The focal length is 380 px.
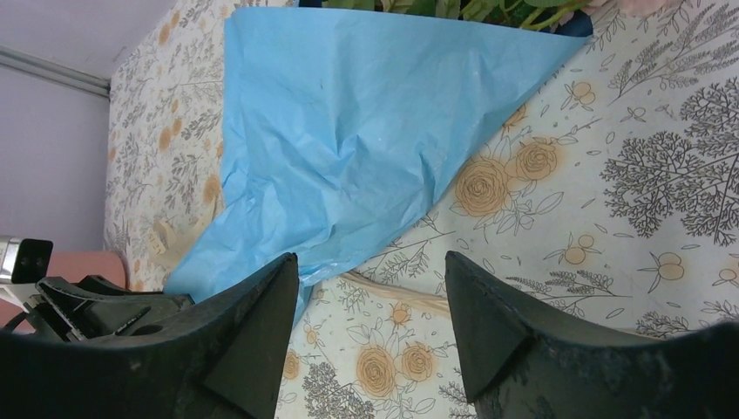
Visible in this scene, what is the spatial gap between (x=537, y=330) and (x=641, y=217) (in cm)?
18.8

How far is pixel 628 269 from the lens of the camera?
8.44 inches

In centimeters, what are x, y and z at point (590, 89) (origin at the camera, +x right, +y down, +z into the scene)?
(13.8, -7.9, 23.7)

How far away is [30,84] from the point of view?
0.74 meters

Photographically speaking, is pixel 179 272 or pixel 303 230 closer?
pixel 303 230

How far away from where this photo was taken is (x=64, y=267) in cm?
55.6

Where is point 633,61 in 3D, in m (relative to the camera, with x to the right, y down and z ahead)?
(0.157, -0.092, 0.225)

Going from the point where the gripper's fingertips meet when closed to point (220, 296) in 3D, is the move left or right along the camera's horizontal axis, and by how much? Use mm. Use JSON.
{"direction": "left", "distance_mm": 40}

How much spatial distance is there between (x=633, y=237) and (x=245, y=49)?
0.933ft

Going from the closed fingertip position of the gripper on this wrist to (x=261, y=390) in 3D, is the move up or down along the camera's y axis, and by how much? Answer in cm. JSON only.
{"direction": "down", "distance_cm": 2.9}

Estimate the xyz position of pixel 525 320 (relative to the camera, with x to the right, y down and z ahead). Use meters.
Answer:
(0.032, 0.023, 0.080)

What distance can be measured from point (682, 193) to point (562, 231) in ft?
0.21

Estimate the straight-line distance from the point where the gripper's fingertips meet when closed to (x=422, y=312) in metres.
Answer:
0.16

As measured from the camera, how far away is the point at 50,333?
1.059 feet

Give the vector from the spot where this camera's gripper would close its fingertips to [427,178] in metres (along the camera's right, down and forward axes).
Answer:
(0.040, -0.044, 0.121)

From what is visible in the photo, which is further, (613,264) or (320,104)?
(320,104)

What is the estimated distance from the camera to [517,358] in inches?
2.93

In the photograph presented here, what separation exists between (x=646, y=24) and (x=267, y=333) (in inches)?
10.60

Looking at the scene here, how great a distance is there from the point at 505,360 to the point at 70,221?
2.911 ft

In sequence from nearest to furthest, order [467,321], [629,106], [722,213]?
[467,321] → [722,213] → [629,106]

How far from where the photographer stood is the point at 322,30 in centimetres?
24.2

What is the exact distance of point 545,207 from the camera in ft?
0.80

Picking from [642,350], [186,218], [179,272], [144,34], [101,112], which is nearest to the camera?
[642,350]

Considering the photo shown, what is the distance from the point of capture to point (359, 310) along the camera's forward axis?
32.4 cm

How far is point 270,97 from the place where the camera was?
280 millimetres

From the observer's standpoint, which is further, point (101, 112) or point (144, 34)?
point (101, 112)

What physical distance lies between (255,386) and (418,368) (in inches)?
8.42
